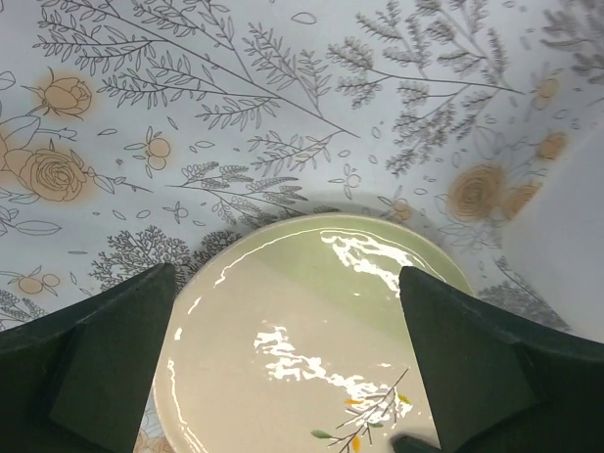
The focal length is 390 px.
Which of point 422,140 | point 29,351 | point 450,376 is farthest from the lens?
point 422,140

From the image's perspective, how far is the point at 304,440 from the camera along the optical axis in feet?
0.843

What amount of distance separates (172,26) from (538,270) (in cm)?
23.8

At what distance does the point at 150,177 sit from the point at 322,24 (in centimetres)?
11.2

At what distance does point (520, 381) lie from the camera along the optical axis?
74 mm

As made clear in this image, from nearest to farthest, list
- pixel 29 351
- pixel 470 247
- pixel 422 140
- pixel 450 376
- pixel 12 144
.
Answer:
pixel 29 351 < pixel 450 376 < pixel 12 144 < pixel 422 140 < pixel 470 247

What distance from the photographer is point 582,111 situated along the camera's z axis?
23.8 centimetres

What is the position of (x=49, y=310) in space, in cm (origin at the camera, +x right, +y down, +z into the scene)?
(-14.4, 4.8, 21.2)

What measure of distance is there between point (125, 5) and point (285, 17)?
0.226ft

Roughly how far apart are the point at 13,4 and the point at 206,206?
11.7 centimetres

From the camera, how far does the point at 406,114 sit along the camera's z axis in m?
0.211

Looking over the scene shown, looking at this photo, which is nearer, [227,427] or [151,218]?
[151,218]

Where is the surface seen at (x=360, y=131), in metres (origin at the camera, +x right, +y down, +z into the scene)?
(0.032, -0.051, 0.209)

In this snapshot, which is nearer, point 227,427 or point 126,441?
point 126,441

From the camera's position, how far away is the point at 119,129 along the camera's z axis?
0.588 feet

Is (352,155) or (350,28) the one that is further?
(352,155)

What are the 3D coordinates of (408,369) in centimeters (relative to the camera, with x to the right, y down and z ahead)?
(6.9, 9.2, 24.9)

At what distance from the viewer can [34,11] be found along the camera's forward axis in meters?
0.152

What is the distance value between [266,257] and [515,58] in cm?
17.5

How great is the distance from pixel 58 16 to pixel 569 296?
28.2cm

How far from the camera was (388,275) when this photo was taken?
23.1cm

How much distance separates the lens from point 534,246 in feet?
0.780

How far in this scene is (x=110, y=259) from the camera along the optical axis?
207 mm
